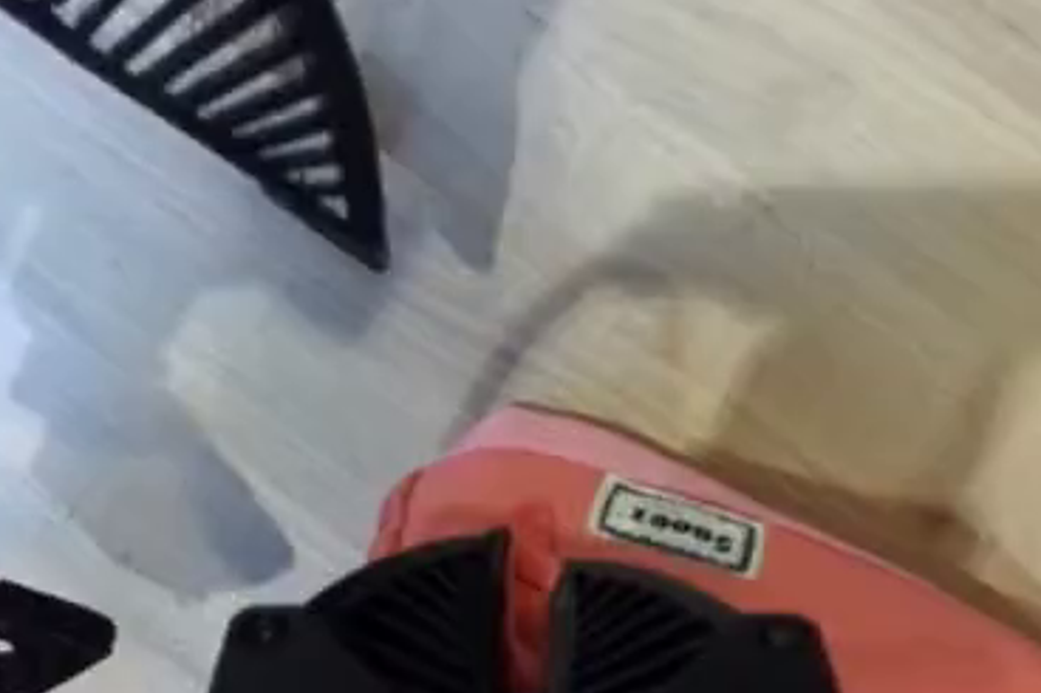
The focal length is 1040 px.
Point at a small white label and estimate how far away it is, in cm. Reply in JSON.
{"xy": [646, 516], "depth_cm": 21.1}
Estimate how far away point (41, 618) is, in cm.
20.2
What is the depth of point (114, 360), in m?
0.287
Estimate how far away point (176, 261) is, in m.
0.278
